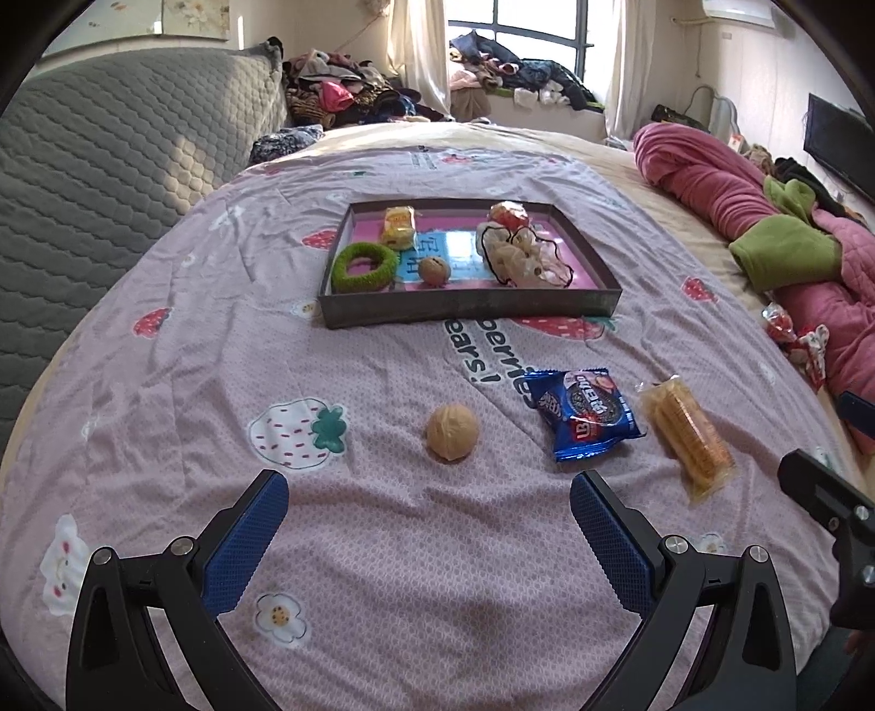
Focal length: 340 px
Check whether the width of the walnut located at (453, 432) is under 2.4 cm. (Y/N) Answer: N
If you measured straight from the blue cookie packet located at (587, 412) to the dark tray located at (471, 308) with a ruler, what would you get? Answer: approx. 15.0 cm
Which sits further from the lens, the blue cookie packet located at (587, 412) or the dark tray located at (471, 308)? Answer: the dark tray
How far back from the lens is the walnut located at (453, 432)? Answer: approx. 20.5 cm
